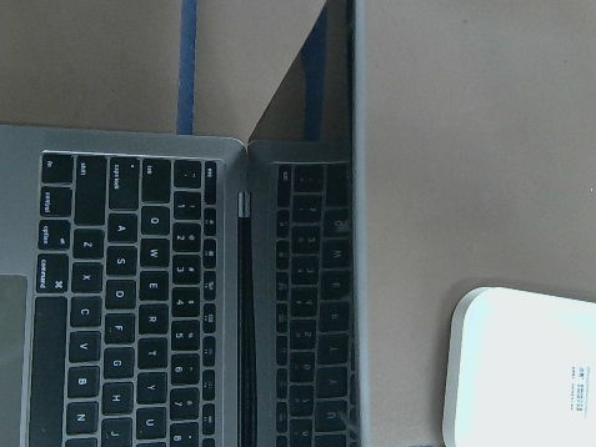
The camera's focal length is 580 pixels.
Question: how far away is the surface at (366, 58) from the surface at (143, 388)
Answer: Somewhere around 0.258 metres.

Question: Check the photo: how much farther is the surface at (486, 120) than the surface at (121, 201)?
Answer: 0.088 metres more distance.

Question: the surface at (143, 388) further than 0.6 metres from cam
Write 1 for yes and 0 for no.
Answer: 0

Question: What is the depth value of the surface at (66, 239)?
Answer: 0.324 metres from the camera.

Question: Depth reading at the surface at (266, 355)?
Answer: I'd estimate 0.351 metres.

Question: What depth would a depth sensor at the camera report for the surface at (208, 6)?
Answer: Roughly 0.370 metres.

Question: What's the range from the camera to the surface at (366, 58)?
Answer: The surface at (366, 58) sits about 0.400 metres away.

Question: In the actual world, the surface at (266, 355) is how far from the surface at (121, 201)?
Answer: That's roughly 0.126 metres.

